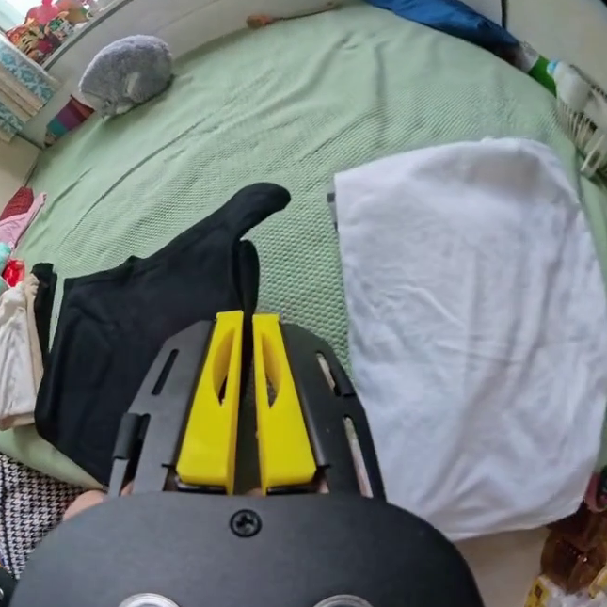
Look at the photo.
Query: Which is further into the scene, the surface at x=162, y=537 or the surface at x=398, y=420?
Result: surface at x=398, y=420
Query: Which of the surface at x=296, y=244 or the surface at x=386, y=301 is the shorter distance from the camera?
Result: surface at x=386, y=301
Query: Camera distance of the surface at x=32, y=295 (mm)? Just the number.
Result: 414
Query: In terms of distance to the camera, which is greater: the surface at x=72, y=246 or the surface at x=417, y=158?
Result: surface at x=72, y=246
